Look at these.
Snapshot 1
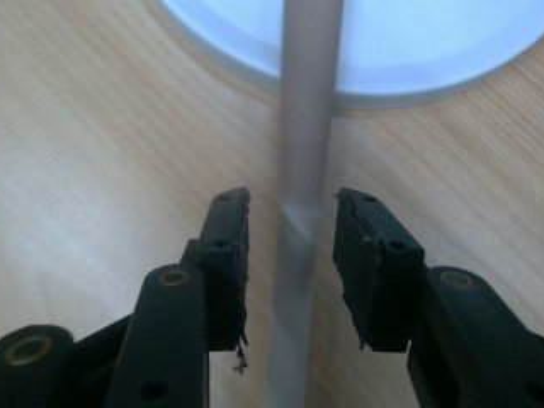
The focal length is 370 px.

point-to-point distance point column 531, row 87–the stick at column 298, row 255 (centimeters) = 12.6
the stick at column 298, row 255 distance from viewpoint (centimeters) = 12.8
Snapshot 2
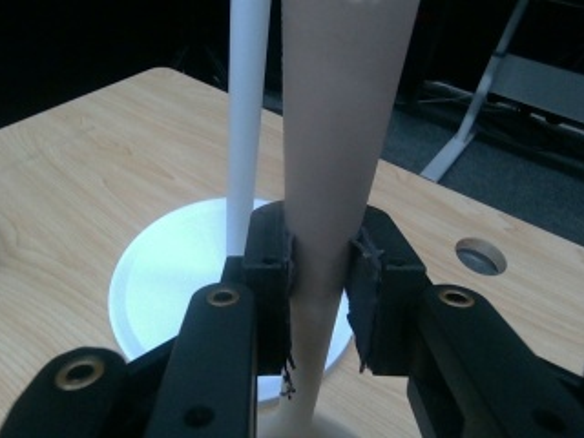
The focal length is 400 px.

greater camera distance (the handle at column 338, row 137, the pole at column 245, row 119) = pole
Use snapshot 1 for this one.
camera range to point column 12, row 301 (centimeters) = 13.2
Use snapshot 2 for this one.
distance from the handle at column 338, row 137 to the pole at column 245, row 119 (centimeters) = 17.2
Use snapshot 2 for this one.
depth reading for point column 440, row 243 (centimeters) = 40.9
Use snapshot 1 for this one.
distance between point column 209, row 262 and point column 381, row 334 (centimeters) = 3.9
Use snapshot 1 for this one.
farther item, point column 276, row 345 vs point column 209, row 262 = point column 276, row 345
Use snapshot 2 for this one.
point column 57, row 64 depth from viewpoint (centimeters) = 135.2
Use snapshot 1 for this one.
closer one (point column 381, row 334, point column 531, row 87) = point column 381, row 334
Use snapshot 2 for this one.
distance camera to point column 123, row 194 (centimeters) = 41.9
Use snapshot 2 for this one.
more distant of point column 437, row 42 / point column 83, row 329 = point column 437, row 42
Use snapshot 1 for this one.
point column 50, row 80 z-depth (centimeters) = 14.6
